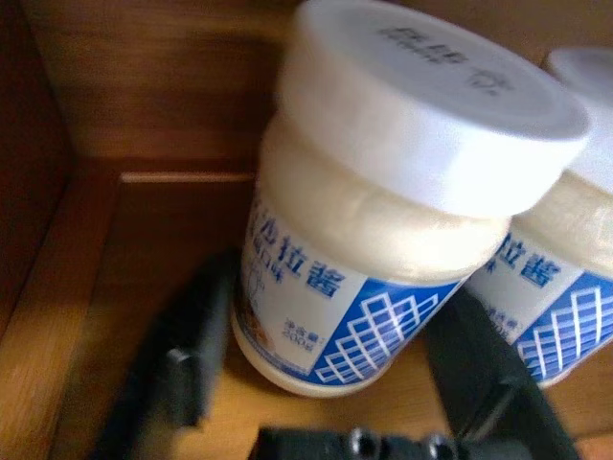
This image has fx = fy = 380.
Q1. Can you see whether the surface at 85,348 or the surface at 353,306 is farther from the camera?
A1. It would be the surface at 85,348.

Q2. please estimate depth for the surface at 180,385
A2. Roughly 6.9 centimetres.

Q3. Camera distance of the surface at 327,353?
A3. Its depth is about 8.8 centimetres.

